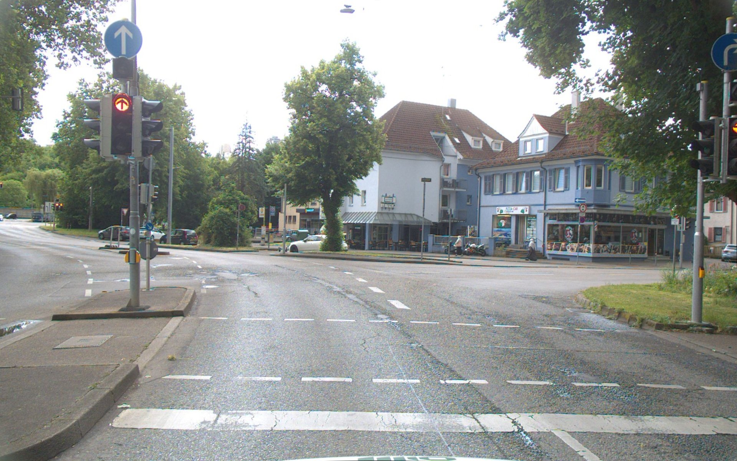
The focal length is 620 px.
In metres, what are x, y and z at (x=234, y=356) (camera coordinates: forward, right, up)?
(7.21, -1.63, -1.44)

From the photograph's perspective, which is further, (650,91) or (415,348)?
(650,91)

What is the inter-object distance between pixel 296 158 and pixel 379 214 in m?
22.0

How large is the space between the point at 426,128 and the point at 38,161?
35.0 m

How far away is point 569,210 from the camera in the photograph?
145 feet

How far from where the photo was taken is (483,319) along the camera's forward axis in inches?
431

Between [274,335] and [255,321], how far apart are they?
125 centimetres

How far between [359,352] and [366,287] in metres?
8.80

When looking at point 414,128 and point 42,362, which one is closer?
point 42,362

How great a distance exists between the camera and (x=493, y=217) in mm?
53427

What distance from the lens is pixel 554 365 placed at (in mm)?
7336

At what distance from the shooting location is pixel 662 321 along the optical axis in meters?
10.6

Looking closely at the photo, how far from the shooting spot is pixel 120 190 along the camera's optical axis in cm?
6775

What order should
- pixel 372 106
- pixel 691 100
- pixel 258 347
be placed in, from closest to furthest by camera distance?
pixel 258 347, pixel 691 100, pixel 372 106

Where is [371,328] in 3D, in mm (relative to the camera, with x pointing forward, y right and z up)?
(9423, -46, -1478)

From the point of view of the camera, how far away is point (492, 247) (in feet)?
159

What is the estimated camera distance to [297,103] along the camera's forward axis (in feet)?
116

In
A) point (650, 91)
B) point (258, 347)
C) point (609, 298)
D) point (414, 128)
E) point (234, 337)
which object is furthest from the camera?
point (414, 128)

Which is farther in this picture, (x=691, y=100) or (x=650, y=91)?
(x=650, y=91)

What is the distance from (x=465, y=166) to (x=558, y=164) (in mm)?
15399

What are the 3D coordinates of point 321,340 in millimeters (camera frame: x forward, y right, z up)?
(8451, -731, -1477)

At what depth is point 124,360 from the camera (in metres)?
6.83

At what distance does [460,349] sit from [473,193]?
54.4 m
